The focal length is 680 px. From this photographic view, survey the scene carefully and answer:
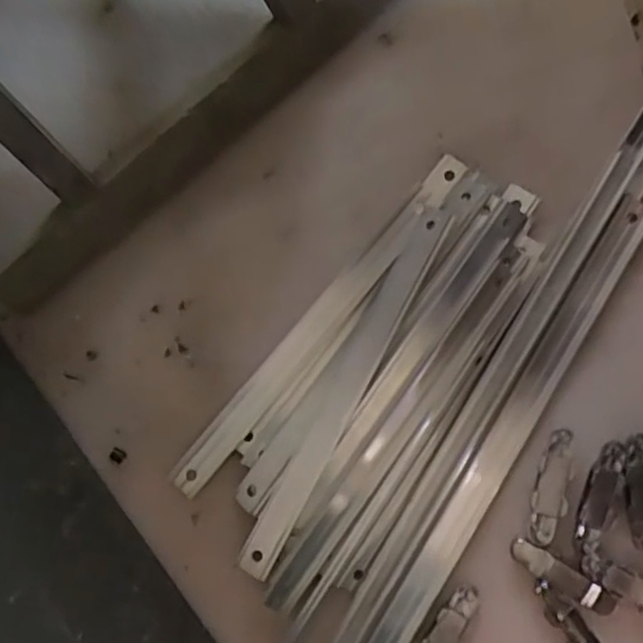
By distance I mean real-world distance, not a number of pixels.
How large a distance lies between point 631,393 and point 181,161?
283 millimetres

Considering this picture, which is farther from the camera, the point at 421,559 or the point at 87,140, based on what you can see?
the point at 87,140

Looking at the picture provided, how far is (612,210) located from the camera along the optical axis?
14.44 inches

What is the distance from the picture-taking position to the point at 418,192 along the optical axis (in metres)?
0.38

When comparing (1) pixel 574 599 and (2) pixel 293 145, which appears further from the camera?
(2) pixel 293 145

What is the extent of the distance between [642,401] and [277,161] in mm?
245

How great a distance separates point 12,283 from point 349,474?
22.3 cm

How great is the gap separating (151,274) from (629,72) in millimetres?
304

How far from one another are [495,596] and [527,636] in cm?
2.6

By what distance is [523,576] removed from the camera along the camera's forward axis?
1.180 ft

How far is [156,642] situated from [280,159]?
0.874 feet

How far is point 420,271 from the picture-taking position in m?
0.37

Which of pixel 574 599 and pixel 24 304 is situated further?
pixel 24 304

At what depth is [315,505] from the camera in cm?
36.5

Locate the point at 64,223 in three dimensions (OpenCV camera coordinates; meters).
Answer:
(-0.146, -0.056, 0.384)

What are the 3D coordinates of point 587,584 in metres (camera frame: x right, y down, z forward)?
(0.138, 0.137, 0.351)

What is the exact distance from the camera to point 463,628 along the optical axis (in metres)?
0.36

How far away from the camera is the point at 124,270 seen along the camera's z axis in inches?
15.67

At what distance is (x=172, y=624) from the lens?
1.133ft

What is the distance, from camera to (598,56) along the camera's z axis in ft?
1.32

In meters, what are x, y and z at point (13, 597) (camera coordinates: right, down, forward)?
(-0.130, 0.117, 0.286)
